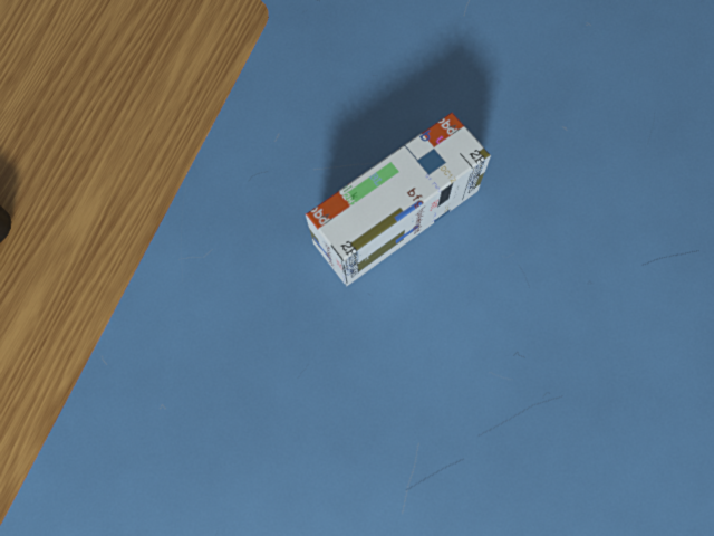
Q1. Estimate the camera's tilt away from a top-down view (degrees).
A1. 17

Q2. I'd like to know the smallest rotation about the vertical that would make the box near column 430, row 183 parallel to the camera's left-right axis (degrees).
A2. 37

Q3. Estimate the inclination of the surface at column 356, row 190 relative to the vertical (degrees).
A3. 90

